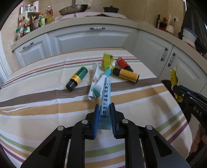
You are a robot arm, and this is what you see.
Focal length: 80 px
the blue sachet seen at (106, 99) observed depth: 12.3 cm
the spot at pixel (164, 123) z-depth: 11.9 cm
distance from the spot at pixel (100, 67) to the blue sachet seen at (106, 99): 14.4 cm
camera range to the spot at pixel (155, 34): 42.1 cm
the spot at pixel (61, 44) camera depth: 49.3 cm
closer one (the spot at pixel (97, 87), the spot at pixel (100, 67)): The spot at pixel (97, 87)
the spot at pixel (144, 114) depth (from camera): 13.7 cm
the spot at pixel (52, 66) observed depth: 23.5 cm
